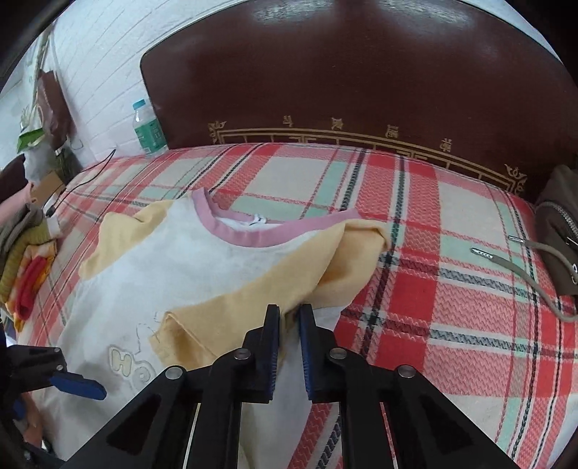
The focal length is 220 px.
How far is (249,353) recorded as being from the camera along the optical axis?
78 mm

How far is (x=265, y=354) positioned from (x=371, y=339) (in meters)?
0.081

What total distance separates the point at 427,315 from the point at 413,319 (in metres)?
0.011

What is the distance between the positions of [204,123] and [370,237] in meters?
0.383

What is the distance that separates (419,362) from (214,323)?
0.135 m

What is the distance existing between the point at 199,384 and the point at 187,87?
449mm

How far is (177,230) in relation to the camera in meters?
0.202

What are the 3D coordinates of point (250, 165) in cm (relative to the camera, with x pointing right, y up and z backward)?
(-5.1, 11.5, -27.7)

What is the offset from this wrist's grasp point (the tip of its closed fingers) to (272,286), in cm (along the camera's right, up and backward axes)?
(-1.2, 1.5, -0.8)

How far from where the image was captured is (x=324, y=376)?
7.1 cm

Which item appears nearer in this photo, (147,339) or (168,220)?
(147,339)

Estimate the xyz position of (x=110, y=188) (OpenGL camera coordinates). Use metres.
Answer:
(-0.413, 0.146, -0.374)

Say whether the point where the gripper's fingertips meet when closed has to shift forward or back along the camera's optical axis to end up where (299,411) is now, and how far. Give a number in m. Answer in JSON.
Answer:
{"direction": "back", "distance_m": 0.023}

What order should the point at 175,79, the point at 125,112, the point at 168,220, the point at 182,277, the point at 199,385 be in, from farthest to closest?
the point at 125,112 → the point at 175,79 → the point at 168,220 → the point at 182,277 → the point at 199,385

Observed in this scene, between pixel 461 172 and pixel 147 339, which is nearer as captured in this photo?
pixel 147 339

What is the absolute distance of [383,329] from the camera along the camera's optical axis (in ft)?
0.435

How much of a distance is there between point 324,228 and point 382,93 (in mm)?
206

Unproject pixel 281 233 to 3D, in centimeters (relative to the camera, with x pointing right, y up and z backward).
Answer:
(-0.6, 1.5, -17.1)

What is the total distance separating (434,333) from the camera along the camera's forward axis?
12.0cm

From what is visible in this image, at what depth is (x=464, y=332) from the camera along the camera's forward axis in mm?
112

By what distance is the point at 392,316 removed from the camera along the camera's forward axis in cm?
13.6

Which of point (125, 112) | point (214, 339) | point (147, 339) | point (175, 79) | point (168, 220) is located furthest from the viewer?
point (125, 112)

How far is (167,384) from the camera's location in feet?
0.191

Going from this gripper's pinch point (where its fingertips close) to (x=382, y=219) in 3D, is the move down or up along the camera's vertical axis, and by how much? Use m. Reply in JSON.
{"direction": "up", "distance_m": 0.065}

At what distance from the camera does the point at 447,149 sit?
217 millimetres

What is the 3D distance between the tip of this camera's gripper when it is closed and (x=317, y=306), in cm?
1.9

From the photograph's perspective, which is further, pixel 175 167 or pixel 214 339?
pixel 175 167
